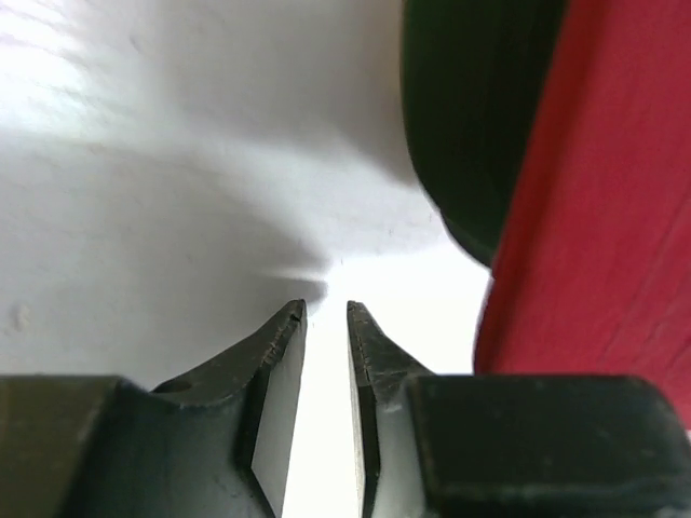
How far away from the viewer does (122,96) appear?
0.283 ft

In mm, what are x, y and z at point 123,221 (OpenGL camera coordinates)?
(-49, 10, -97)

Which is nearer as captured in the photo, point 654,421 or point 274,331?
point 654,421

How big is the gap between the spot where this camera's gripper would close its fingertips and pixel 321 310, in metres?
0.008

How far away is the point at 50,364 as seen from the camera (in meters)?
0.100

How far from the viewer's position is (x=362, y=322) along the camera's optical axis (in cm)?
11.9

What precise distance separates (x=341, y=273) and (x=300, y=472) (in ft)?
0.346

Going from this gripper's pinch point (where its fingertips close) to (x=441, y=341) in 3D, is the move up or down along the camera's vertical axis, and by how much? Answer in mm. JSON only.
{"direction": "down", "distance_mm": 27}

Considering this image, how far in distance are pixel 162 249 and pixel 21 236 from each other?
0.029 meters

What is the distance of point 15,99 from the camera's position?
0.076 metres

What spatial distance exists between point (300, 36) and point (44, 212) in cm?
7.2

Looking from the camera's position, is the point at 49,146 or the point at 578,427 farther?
the point at 49,146

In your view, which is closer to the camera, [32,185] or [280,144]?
[32,185]

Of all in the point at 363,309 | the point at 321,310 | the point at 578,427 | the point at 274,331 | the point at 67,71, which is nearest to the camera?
the point at 578,427

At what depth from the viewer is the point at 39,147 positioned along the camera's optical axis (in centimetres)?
8.1

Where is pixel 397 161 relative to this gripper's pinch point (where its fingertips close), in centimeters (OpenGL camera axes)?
(2.7, 5.3, 0.0)

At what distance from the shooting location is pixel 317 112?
0.119 metres

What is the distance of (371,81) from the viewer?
0.127m

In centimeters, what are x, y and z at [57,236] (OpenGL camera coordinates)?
(-6.0, 0.6, -8.9)

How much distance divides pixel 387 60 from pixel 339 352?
11.1 cm

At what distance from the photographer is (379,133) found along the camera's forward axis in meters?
0.138

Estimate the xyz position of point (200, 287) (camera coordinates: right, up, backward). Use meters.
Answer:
(-0.038, -0.007, -0.119)

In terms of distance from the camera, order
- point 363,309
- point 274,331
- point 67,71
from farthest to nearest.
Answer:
point 363,309 > point 274,331 > point 67,71

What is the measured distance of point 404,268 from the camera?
18.2 centimetres

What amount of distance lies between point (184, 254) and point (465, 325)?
0.186 m

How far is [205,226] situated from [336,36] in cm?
6.1

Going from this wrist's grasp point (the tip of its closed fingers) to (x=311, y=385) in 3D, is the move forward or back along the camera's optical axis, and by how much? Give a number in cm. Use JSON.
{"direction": "forward", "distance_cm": 2.5}
